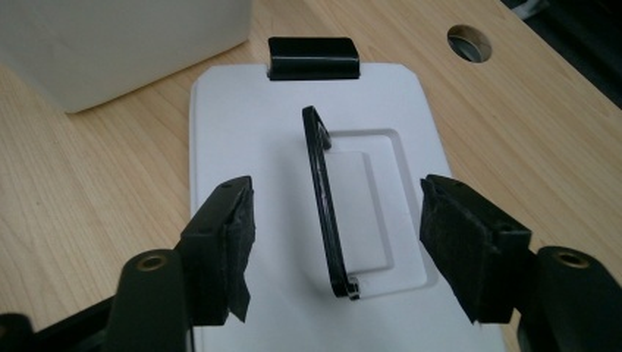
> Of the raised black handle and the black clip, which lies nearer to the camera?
raised black handle
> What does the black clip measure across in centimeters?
3.2
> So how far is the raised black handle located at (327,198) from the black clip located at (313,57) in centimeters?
11.9
